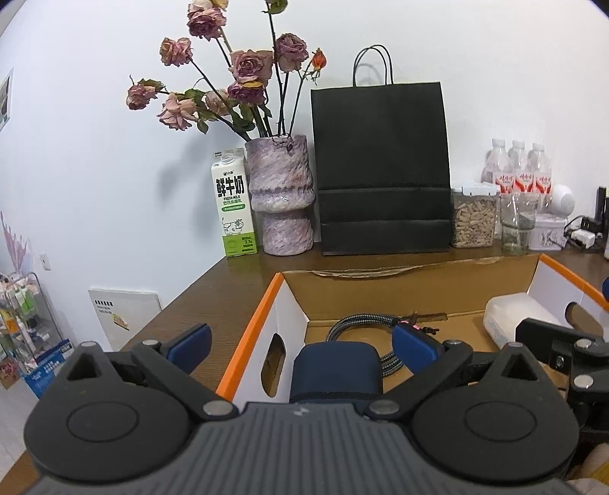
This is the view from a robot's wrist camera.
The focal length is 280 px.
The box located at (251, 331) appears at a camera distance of 8.1 inches.
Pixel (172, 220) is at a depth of 29.5 inches.
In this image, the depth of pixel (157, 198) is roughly 29.0 inches.
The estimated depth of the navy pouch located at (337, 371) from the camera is 8.1 inches.
